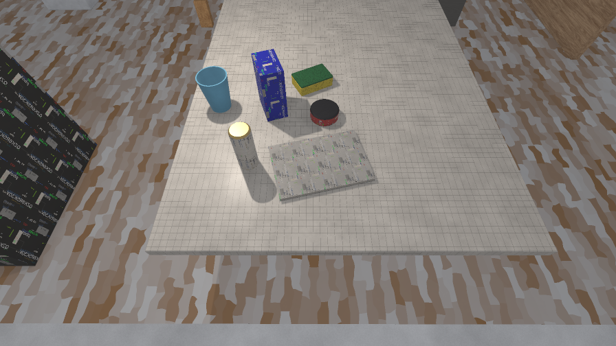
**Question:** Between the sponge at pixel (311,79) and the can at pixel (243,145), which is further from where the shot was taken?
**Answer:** The sponge

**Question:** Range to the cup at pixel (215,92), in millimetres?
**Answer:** 813 millimetres

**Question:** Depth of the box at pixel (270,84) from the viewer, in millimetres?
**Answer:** 762 millimetres

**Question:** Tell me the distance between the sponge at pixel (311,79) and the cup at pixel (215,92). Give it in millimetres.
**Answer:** 297 millimetres

